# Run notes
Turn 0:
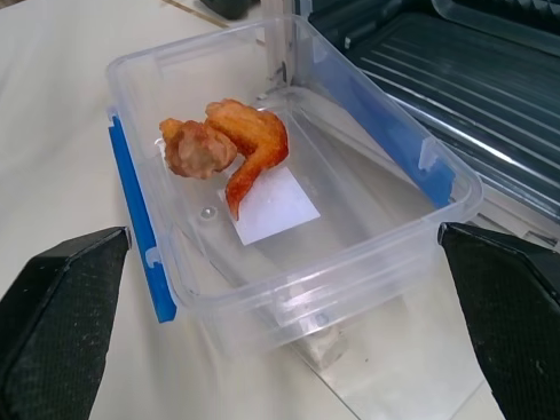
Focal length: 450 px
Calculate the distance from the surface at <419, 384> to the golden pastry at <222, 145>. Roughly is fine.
0.18 meters
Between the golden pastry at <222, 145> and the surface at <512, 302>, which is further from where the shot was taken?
The golden pastry at <222, 145>
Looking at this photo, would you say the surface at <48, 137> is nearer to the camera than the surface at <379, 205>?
No
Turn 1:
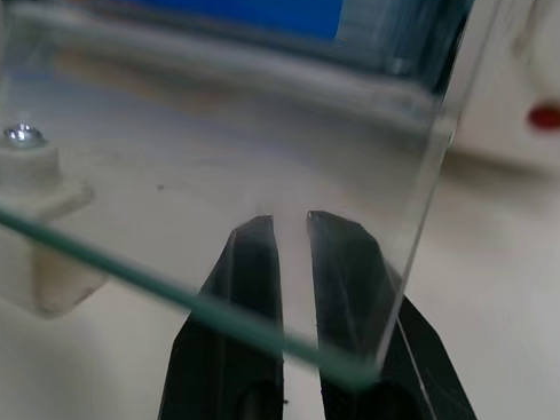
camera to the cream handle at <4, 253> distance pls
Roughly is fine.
0.07 meters
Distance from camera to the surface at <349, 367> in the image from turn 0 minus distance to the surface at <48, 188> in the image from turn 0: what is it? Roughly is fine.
-0.11 meters
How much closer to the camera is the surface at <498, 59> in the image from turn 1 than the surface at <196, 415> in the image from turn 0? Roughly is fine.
0.08 meters
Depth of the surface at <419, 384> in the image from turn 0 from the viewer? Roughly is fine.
0.23 meters
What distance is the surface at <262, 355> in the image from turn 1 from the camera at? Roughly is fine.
0.06 meters
